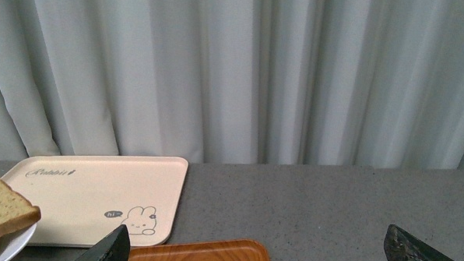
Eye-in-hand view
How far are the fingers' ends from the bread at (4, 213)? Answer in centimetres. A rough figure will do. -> 36
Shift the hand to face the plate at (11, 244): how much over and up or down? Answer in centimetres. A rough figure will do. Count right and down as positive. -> (-25, +18)
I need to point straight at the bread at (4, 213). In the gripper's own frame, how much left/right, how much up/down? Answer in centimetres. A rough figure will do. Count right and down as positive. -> (-26, +16)
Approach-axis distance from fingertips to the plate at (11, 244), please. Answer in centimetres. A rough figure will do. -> 18
